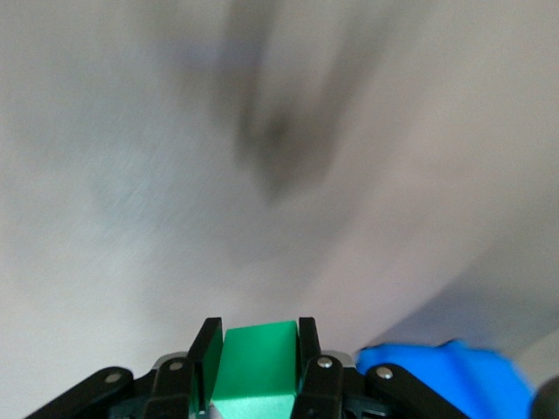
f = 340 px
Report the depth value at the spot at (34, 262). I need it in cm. Around 22.3 cm
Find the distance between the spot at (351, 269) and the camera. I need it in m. Around 0.290 m
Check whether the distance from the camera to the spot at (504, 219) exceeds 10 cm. Yes
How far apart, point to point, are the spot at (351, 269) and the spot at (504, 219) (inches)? Around 5.3 in
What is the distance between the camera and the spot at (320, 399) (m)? Around 0.090 m
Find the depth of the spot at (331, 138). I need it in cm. Around 19.9 cm
